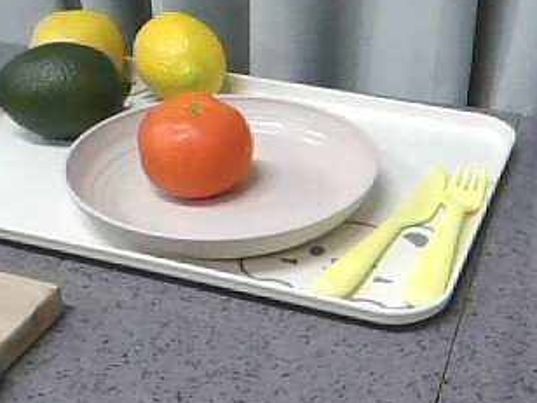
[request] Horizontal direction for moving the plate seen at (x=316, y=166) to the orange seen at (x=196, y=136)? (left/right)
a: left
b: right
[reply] a
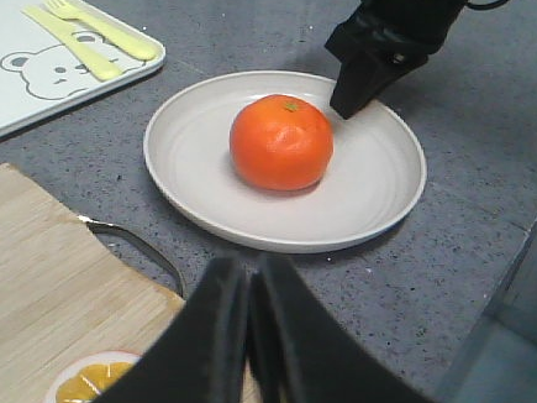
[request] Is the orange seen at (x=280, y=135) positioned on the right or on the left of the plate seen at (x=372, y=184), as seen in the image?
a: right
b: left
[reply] b
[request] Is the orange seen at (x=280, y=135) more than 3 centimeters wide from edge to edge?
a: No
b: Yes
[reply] b
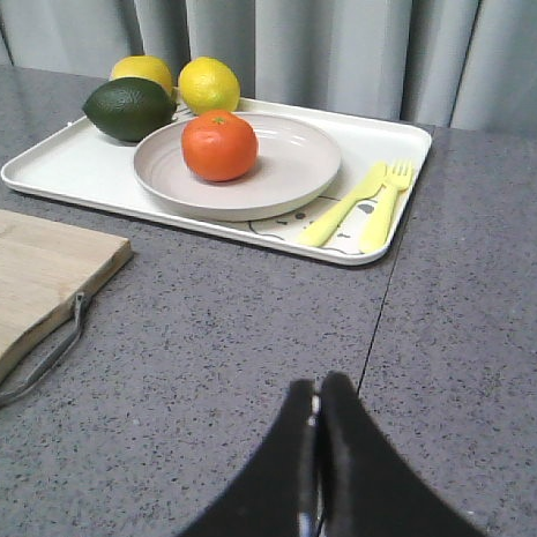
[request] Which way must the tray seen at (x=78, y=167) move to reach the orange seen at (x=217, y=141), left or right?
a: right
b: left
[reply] a
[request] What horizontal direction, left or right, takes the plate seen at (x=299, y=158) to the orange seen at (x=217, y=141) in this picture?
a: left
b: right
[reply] a
